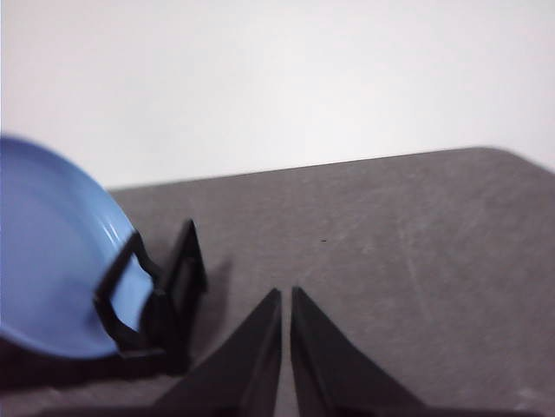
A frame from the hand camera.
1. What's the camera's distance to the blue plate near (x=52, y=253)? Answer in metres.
approx. 0.336 m
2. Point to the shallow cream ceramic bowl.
not visible
